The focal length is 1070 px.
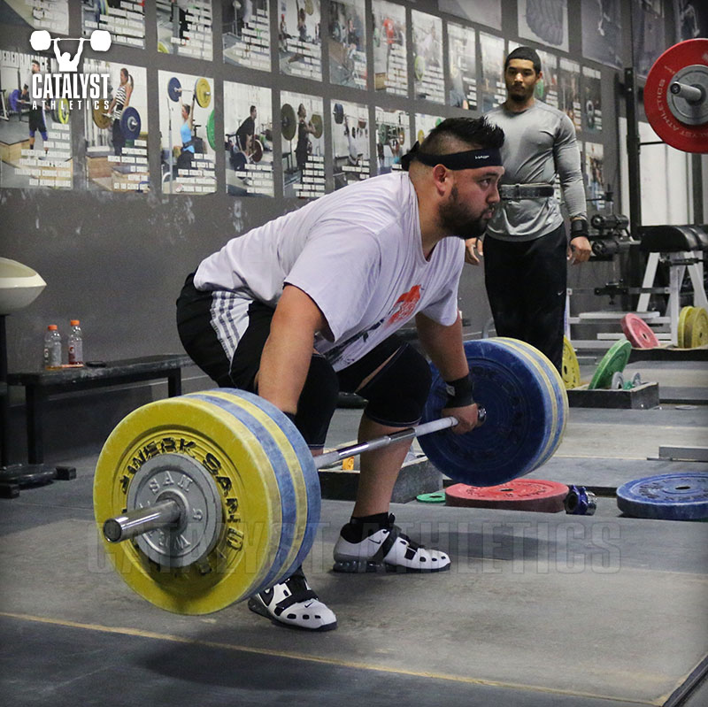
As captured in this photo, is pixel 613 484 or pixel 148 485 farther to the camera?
pixel 613 484

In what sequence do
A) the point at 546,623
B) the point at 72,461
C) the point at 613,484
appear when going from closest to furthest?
the point at 546,623, the point at 613,484, the point at 72,461

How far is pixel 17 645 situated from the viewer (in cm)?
192

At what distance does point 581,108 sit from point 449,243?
674 centimetres

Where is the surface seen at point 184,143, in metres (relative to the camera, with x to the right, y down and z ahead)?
(-0.70, -0.87, 4.43)

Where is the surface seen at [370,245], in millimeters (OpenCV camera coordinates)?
(29, -191, 1889)

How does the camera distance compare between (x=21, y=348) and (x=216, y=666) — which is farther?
(x=21, y=348)

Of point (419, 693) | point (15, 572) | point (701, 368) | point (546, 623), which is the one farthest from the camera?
point (701, 368)

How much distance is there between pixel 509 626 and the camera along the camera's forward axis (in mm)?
1944

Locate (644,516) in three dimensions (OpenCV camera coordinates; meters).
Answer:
(0.78, 0.43, 2.84)

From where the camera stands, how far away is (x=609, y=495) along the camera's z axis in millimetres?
3244

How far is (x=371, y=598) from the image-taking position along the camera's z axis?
214cm

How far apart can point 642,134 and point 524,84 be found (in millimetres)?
6797

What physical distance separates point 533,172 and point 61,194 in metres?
1.71

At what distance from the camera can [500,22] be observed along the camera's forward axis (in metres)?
7.02

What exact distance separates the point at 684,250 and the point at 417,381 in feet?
17.7

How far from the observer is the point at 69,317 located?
396 cm

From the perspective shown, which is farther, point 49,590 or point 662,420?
point 662,420

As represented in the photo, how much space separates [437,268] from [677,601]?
80cm

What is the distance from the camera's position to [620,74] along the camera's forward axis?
9195 mm

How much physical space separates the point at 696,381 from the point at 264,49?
286cm

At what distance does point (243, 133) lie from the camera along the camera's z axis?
15.6 ft

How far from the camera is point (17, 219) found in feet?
12.2
